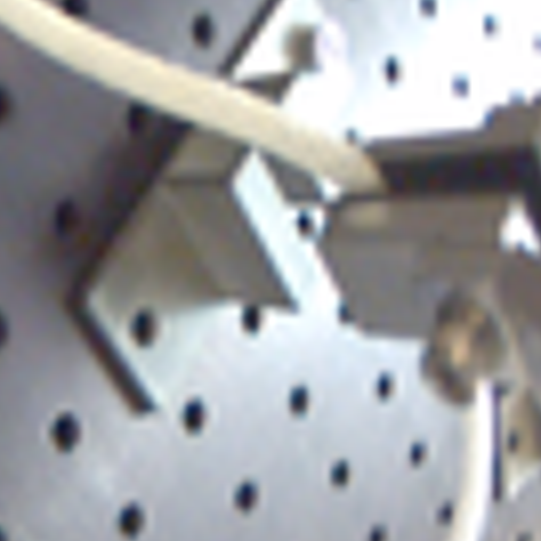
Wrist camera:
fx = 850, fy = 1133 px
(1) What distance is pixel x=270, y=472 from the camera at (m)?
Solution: 0.219 meters
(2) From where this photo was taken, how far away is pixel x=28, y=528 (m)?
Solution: 0.173 meters
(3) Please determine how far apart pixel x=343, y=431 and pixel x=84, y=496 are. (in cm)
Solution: 8.2 centimeters
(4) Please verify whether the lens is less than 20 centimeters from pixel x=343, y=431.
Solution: nope
